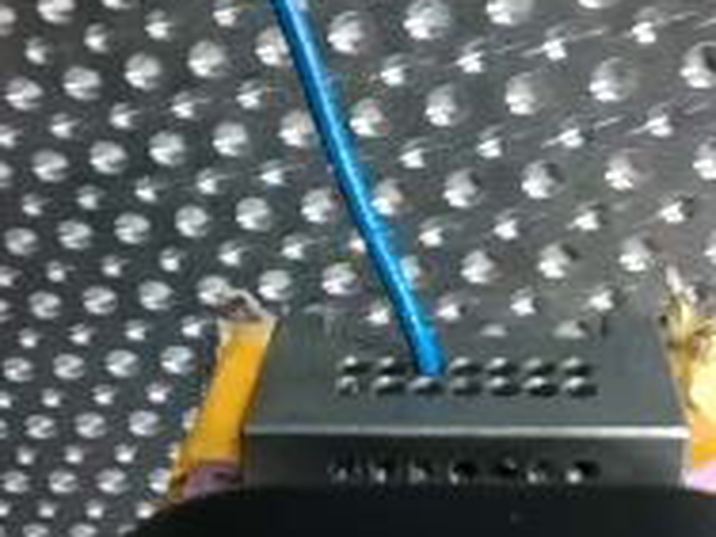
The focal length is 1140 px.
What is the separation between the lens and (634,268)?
0.849ft

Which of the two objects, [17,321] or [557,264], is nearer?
[557,264]

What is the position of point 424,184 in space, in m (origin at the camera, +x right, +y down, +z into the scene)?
(0.016, -0.020, 0.274)

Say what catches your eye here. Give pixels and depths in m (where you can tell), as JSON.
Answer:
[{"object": "blue cable", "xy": [325, 97]}, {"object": "connector", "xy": [477, 409], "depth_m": 0.108}]

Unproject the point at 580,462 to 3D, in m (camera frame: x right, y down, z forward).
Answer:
(0.021, 0.018, 0.105)

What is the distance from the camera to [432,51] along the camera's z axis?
260 millimetres

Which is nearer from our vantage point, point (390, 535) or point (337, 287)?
point (390, 535)

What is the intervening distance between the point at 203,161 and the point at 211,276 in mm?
33

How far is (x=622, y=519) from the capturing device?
3.25 inches

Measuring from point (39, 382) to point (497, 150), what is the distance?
0.574 ft

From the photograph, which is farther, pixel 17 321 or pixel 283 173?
pixel 17 321

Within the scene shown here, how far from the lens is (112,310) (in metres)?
0.34

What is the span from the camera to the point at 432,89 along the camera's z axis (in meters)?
0.26

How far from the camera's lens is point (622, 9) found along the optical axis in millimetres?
237

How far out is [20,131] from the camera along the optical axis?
1.061 ft

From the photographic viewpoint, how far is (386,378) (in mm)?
113

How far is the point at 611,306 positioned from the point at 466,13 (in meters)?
0.08

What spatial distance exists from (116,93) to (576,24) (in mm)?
126
